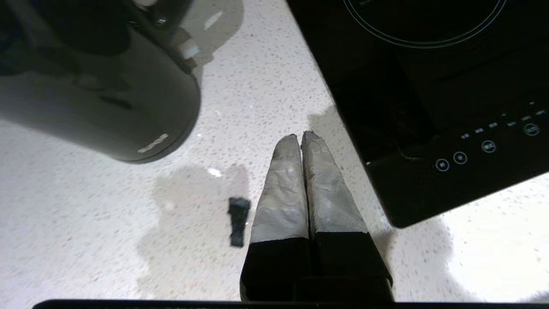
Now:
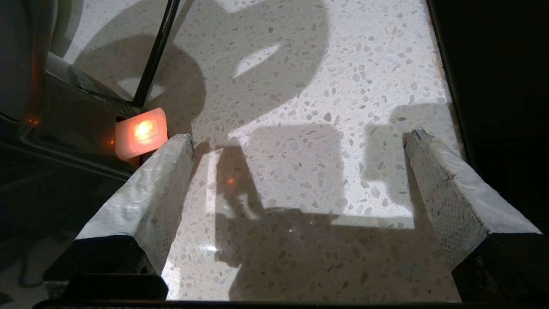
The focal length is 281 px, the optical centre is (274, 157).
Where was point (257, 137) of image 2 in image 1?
[225, 53]
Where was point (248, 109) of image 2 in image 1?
[217, 43]
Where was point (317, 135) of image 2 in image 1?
[250, 45]
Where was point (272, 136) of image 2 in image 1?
[232, 50]
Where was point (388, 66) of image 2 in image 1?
[268, 13]
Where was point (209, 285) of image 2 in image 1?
[227, 111]
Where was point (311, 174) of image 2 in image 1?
[253, 59]
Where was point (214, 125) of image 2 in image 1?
[202, 54]
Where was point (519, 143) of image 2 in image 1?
[314, 27]
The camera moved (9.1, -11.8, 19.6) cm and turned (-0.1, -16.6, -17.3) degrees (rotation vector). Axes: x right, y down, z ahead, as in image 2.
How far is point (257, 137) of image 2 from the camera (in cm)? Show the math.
Match in image 1: (225, 53)
Lens distortion: small
With the camera's turn undone = (225, 53) rotated by (0.1, 16.6, 17.3) degrees = (339, 54)
Disparity in y = 54 - 137 = -83 px
Pixels from centre = 54 - 157 = -103 px
Depth = (focal length * move down - pixels from centre * move ahead) / disparity = (281 * (-11.8) - (-103) * 19.6) / (-83) = (-3315.8 - (-2018.8)) / (-83) = -1297 / (-83) = 15.6 cm
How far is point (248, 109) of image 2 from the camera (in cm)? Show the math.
Match in image 1: (217, 43)
Lens distortion: small
With the camera's turn undone = (217, 43) rotated by (0.1, 16.6, 17.3) degrees = (335, 43)
Disparity in x = 335 - 248 = 87 px
Pixels from centre = 335 - 274 = 61 px
Depth = (focal length * move right - pixels from centre * move ahead) / disparity = (281 * 9.1 - 61 * 19.6) / 87 = (2557.1 - 1195.6) / 87 = 1361.5 / 87 = 15.6 cm
